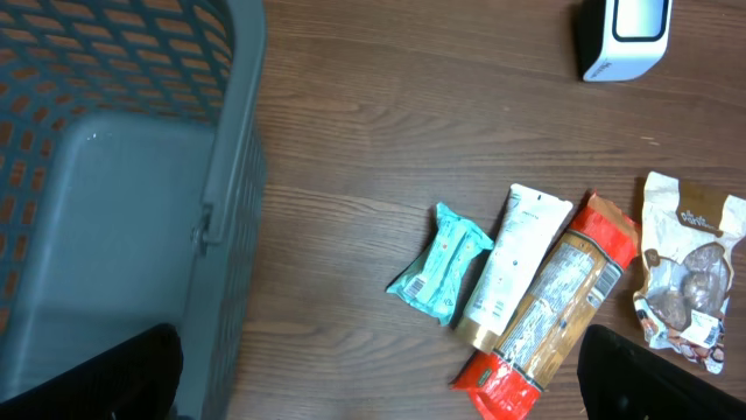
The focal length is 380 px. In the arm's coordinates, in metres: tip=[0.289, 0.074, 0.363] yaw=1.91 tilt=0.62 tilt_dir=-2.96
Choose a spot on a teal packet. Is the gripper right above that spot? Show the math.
Teal packet: at (426, 286)
Going straight down, the gripper lands at: (340, 285)
Offset right in the picture: about 0.098 m
Offset up in the picture: about 0.001 m
Picture right, in the arm's axes = (cos(yaw), sin(yaw)) = (cos(1.91), sin(1.91)) = (-0.333, 0.943)
Picture up, in the arm's axes = (-sin(yaw), cos(yaw)) = (-0.943, -0.333)
Move = offset right * picture right + offset up * picture up = 0.098 * (-0.333, 0.943) + 0.001 * (-0.943, -0.333) = (-0.034, 0.092) m
Target = tip + move = (0.289, 0.074) + (-0.034, 0.092) = (0.255, 0.166) m
Length of the move = sqrt((-0.034)^2 + 0.092^2) = 0.098 m
Lined up (within 0.02 m)? 0.098 >= 0.02, so no
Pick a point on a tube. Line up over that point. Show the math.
Tube: at (537, 210)
Going straight down, the gripper lands at: (340, 285)
Offset right in the picture: about 0.239 m
Offset up in the picture: about 0.093 m
Picture right, in the arm's axes = (cos(yaw), sin(yaw)) = (cos(1.91), sin(1.91)) = (-0.333, 0.943)
Picture up, in the arm's axes = (-sin(yaw), cos(yaw)) = (-0.943, -0.333)
Move = offset right * picture right + offset up * picture up = 0.239 * (-0.333, 0.943) + 0.093 * (-0.943, -0.333) = (-0.167, 0.194) m
Target = tip + move = (0.289, 0.074) + (-0.167, 0.194) = (0.122, 0.268) m
Length of the move = sqrt((-0.167)^2 + 0.194^2) = 0.256 m
Lined up to begin with (within 0.02 m)? 0.256 >= 0.02, so no
